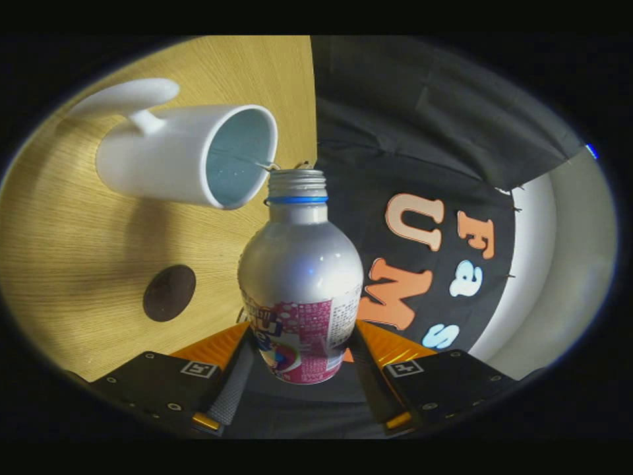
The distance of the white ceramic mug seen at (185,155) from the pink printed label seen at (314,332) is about 4 inches.
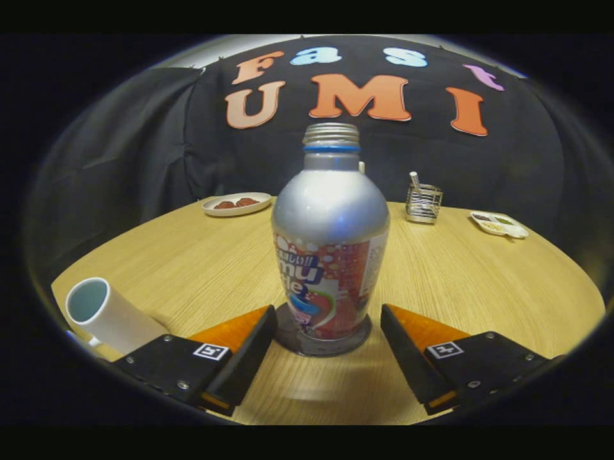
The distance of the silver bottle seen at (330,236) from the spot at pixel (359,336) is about 5 inches.
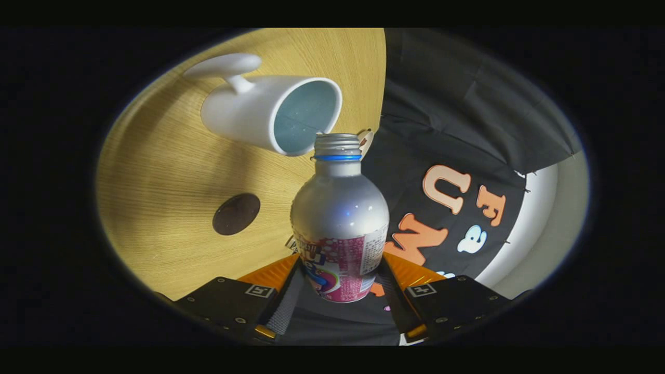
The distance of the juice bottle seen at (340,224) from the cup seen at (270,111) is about 3 inches.
